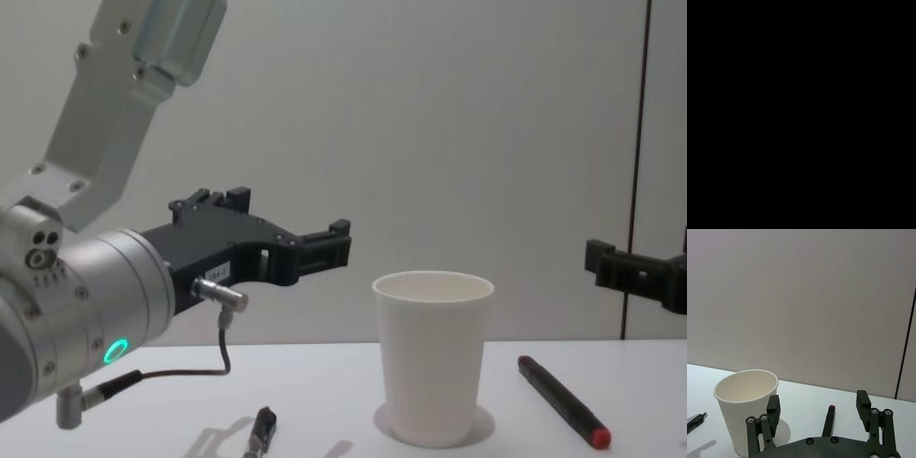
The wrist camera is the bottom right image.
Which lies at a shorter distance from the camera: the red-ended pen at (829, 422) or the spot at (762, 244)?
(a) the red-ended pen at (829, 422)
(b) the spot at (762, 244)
a
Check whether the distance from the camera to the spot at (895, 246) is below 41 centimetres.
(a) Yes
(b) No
a
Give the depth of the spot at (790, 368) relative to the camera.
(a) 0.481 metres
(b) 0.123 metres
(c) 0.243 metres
a
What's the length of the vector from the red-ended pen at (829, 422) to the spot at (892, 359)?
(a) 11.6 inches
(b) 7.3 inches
b
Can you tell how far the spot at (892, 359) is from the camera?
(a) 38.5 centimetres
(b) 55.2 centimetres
a
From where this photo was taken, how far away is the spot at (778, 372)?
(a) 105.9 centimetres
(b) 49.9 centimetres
b
